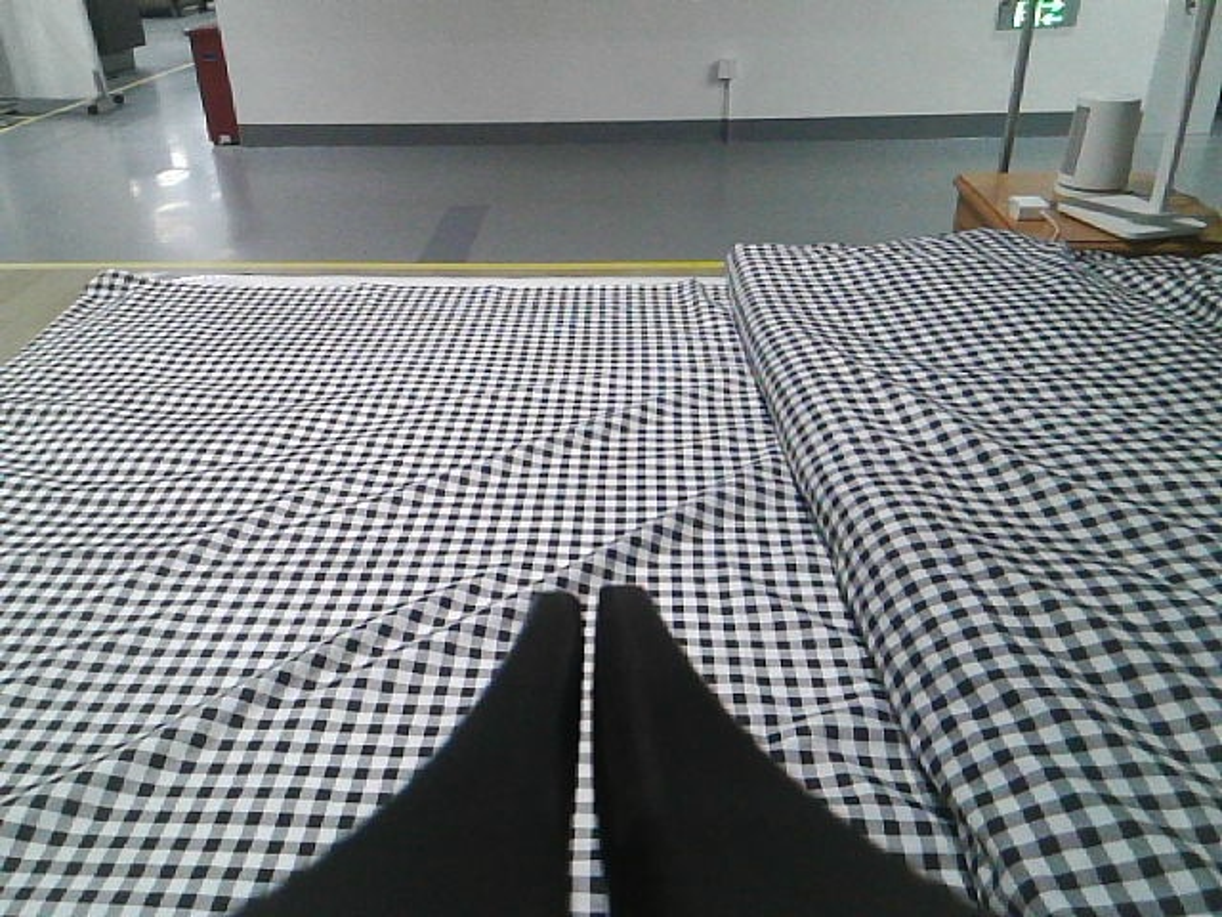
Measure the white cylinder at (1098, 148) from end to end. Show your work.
Physical span ~ 18.0 cm
Edges: (1090, 192), (1110, 96)
Apparent span = sqrt((1110 - 1090)**2 + (192 - 96)**2) = 98 px
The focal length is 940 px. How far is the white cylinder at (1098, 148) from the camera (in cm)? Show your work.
Distance = focal length * physical span / apparent span = 940 * 18.0 / 98 = 172.7 cm
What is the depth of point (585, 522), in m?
0.929
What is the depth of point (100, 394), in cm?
121.9
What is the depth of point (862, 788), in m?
0.638
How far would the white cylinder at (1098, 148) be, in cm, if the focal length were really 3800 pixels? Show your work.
Distance = focal length * physical span / apparent span = 3800 * 18.0 / 98 = 698.0 cm
